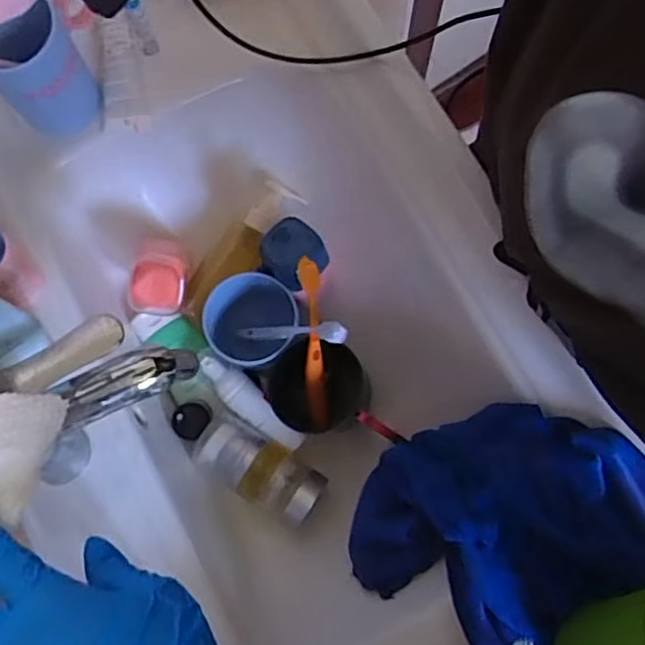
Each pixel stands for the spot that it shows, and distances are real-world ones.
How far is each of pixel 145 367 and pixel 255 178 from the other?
0.963ft

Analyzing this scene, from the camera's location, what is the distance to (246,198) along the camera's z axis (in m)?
0.652

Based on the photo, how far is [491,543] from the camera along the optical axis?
17.45 inches

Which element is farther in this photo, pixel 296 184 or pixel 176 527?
pixel 296 184

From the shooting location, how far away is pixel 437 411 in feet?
1.960

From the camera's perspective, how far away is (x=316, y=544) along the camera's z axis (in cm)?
55.9

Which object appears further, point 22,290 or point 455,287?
point 455,287

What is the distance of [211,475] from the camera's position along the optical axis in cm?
56.9

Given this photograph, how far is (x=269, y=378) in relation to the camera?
0.631 m

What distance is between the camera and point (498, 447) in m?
0.465

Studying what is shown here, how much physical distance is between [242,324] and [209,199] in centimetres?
13.3

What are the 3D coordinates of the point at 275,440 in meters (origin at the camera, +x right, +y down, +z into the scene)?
(-0.044, 0.110, 0.583)

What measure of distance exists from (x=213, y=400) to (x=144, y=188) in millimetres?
221

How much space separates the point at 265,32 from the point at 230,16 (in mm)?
37

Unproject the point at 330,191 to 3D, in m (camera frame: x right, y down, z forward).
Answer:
(0.008, -0.134, 0.641)

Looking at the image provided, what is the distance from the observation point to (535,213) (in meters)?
0.339

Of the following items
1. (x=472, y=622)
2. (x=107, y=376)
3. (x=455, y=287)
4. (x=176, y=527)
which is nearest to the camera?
(x=107, y=376)

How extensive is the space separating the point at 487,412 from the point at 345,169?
0.283m

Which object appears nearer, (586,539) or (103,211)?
(586,539)

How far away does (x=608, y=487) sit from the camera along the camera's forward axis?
0.484 m

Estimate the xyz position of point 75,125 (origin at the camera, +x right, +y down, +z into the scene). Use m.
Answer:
(-0.227, -0.181, 0.575)

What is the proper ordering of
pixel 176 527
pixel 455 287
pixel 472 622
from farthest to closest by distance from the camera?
1. pixel 455 287
2. pixel 176 527
3. pixel 472 622
